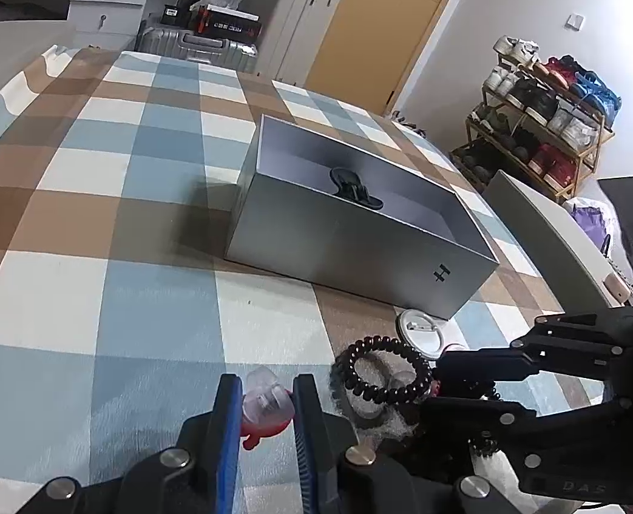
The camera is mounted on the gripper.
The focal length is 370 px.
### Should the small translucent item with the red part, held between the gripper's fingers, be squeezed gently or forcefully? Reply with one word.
Gently

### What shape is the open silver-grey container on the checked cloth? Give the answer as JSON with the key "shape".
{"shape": "rectangular"}

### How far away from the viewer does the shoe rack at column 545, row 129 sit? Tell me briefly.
135.5 cm from the camera.

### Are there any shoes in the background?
Yes, there are several pairs of shoes on a rack against the wall.

